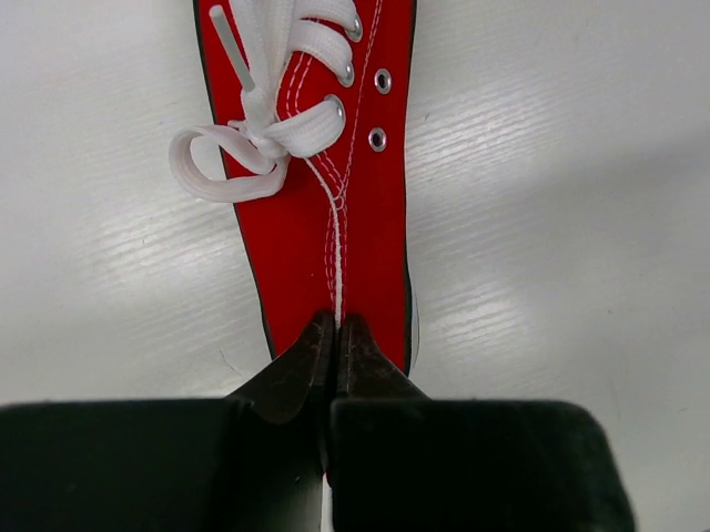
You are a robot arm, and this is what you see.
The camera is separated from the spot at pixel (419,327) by 23 centimetres.
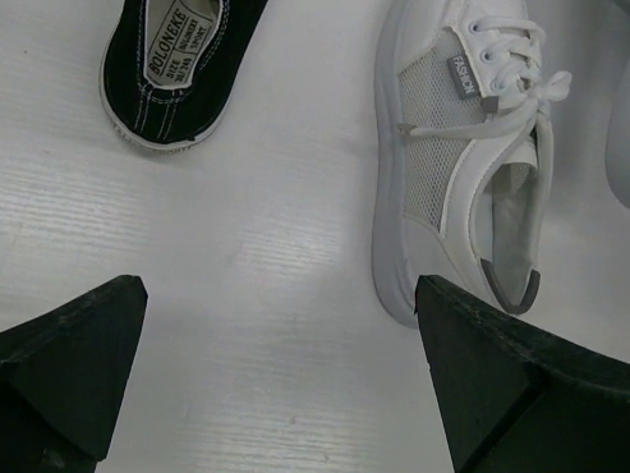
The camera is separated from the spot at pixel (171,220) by 26 centimetres.
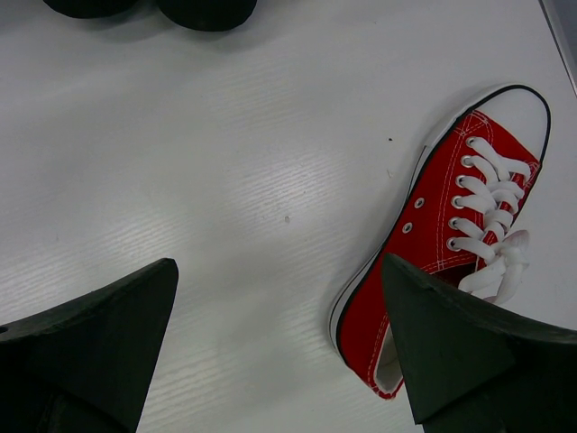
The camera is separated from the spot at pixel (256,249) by 27 centimetres.
